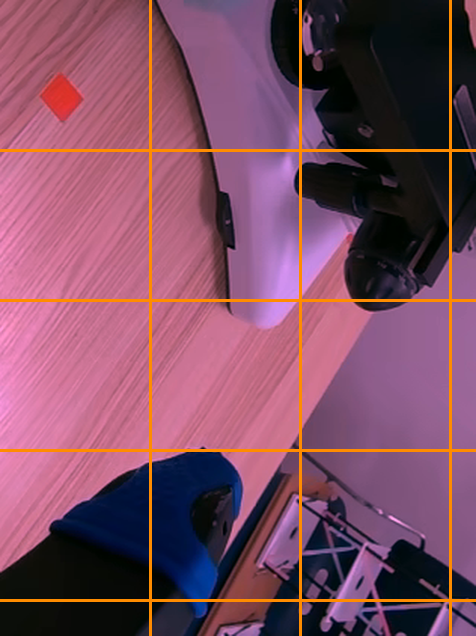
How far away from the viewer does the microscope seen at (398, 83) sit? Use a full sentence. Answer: Measured from the camera, the microscope seen at (398, 83) is 22cm away.
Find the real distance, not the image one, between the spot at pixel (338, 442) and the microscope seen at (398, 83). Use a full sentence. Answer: The distance separating the spot at pixel (338, 442) and the microscope seen at (398, 83) is roughly 135cm.
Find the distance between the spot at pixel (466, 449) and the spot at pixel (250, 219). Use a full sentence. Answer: A string stretched from the spot at pixel (466, 449) to the spot at pixel (250, 219) would measure 107cm.
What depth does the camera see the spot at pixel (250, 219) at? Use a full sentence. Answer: From the viewpoint of this photo, the spot at pixel (250, 219) is 40cm away.
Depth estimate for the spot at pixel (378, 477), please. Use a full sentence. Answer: Along the camera's viewing axis, the spot at pixel (378, 477) is 140cm out.
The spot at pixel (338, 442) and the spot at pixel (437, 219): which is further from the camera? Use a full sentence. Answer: Of the two, the spot at pixel (338, 442) and the spot at pixel (437, 219), the farther is the spot at pixel (338, 442).
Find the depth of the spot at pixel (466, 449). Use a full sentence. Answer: The distance between the lens and the spot at pixel (466, 449) is 128cm.
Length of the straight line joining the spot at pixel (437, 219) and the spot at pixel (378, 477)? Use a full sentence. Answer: distance from the spot at pixel (437, 219) to the spot at pixel (378, 477) is roughly 122cm
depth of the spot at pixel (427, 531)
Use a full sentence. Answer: From the lens, the spot at pixel (427, 531) is about 131cm away.
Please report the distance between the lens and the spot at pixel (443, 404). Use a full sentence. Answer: The spot at pixel (443, 404) has a depth from the camera of 133cm.
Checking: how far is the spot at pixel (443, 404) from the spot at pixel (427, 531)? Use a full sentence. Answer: From the spot at pixel (443, 404) to the spot at pixel (427, 531) it is 27cm.
